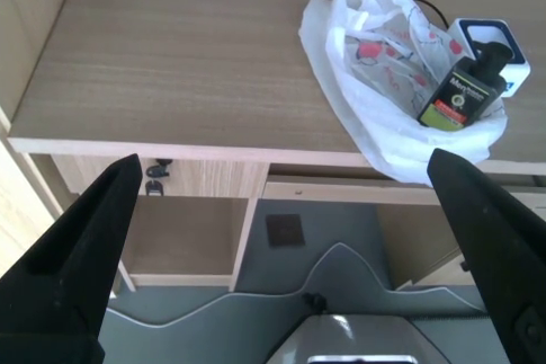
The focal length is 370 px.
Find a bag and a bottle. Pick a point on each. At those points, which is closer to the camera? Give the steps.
Bag: pixel (382, 55), depth: about 59.7 cm
Bottle: pixel (472, 87), depth: about 45.1 cm
Compare the depths: 45.1 < 59.7
Closer to the camera: bottle
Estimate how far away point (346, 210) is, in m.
1.25
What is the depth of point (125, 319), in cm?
98.3
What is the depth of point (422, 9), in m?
0.69
